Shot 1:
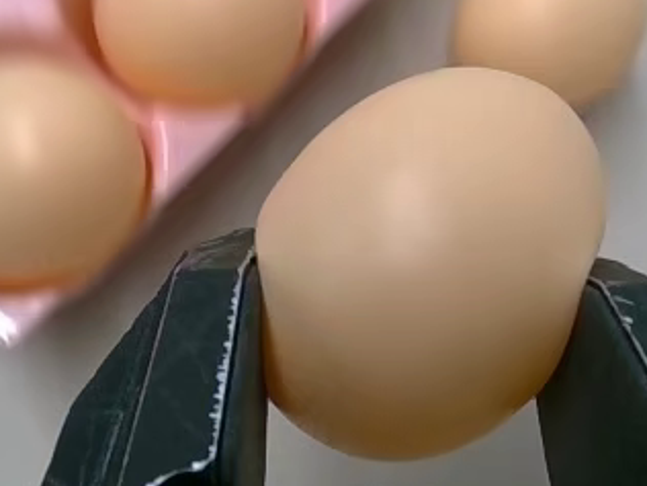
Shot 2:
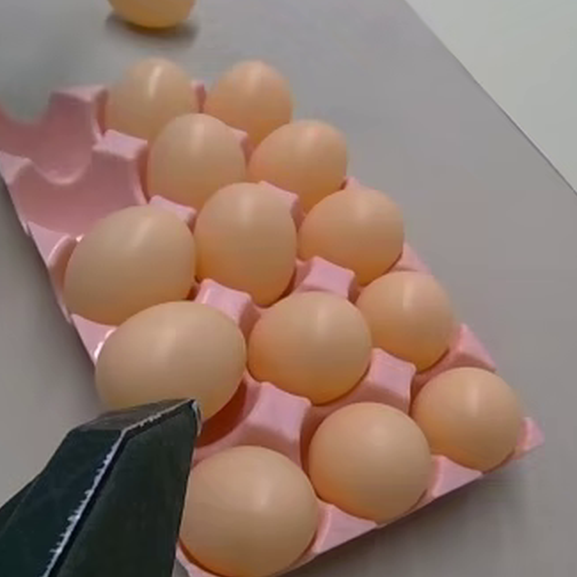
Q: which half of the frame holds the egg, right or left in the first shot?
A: Right
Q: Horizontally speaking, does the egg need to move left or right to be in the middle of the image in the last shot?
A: Left
